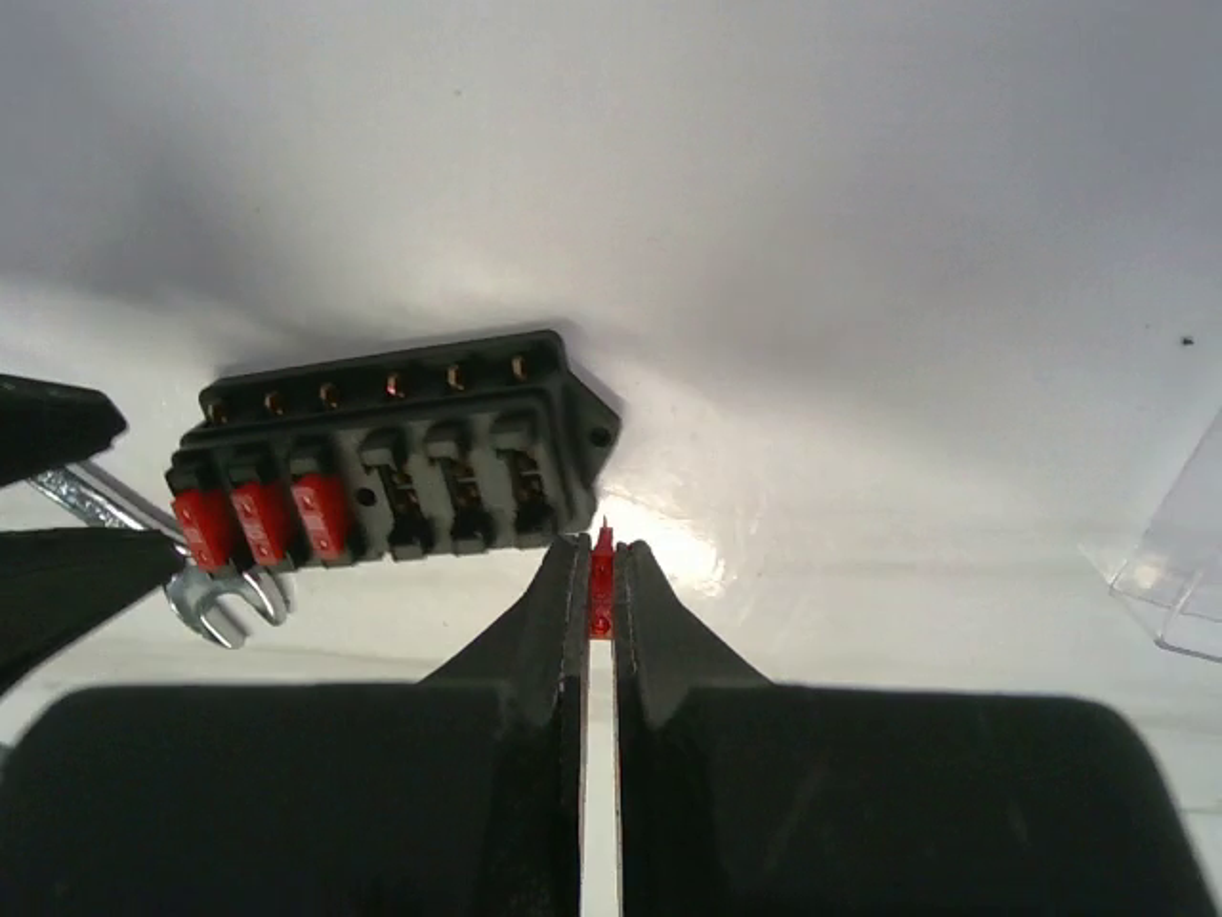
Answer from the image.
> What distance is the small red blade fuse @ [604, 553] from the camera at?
13.0cm
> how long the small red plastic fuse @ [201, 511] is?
2.0cm
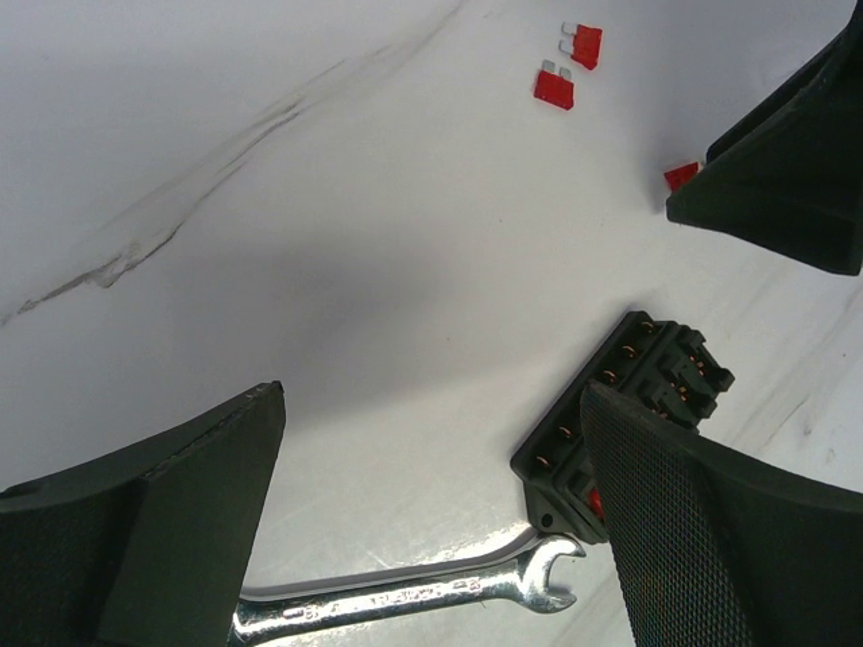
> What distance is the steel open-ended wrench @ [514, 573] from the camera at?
21.2cm
